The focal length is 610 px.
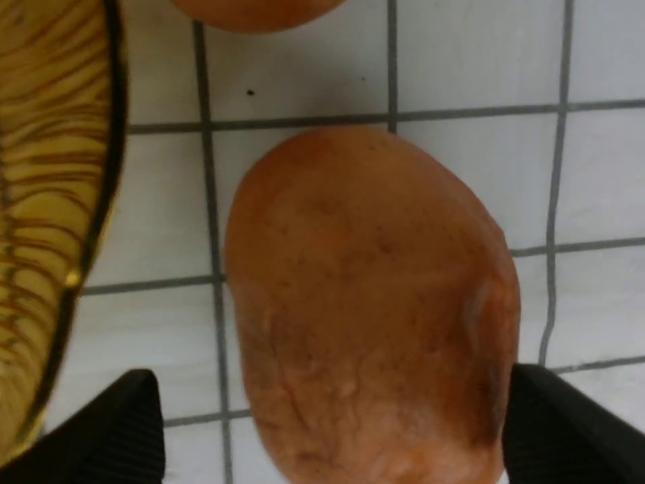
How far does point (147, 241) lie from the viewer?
154 mm

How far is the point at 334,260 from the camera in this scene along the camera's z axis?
0.377 feet

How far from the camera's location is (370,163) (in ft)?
0.40

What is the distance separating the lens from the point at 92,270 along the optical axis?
15.2 cm

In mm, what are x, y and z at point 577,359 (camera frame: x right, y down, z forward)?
(78, 36, 189)

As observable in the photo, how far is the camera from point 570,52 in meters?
0.17

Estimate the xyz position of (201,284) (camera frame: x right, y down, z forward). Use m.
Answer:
(-0.032, 0.011, 0.159)

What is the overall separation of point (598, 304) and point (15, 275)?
0.532 feet

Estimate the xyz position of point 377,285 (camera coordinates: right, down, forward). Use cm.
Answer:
(1.0, 0.8, 11.3)

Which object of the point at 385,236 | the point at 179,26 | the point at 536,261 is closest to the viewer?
the point at 385,236

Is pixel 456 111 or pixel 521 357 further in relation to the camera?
pixel 521 357

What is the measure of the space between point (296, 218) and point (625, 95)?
0.11m

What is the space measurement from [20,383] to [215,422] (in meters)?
0.05

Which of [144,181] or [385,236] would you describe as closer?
[385,236]

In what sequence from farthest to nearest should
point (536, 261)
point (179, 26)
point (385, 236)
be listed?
point (536, 261)
point (179, 26)
point (385, 236)

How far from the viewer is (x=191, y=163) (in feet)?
0.50

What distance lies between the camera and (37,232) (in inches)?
5.71

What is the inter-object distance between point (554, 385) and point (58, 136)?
117 millimetres

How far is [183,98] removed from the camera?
0.485 feet

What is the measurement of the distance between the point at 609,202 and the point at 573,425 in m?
0.11

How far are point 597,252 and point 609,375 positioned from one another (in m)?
0.04

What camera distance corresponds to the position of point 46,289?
0.15m
